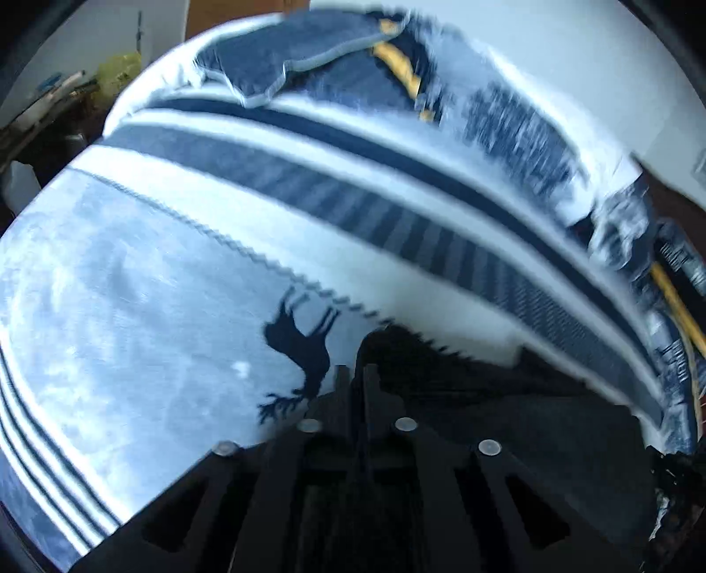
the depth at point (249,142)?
roughly 12.9 inches
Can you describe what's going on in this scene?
A gripper reaches over a bed covered in pale blue, white and dark striped bedding, with a dark piece of fabric lying just ahead of it. More patterned bedding is piled up towards the far end, and a cluttered surface is visible in the upper left.
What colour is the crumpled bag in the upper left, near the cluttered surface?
The bag is yellow.
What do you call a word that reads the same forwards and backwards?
A palindrome
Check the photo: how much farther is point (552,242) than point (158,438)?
roughly 11.8 inches
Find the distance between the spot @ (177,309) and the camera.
roughly 7.2 inches
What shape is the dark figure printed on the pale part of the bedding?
It is shaped like a deer with antlers, and it appears upside down from this view.
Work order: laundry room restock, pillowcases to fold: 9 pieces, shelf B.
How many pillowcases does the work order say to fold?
9 pieces
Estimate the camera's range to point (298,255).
roughly 9.5 inches
